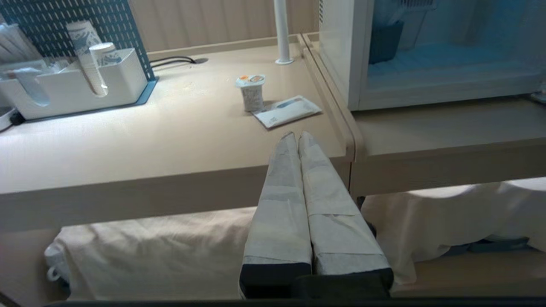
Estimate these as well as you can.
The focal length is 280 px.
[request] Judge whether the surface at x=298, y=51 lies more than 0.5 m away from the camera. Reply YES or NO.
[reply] YES
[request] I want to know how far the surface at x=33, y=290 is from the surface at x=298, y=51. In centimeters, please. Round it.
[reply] 102 cm
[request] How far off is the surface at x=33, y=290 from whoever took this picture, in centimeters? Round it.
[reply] 74 cm
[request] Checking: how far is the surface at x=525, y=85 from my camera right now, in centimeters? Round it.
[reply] 50 cm
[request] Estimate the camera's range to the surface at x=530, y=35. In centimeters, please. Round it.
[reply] 50 cm
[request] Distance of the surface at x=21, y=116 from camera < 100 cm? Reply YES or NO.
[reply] YES
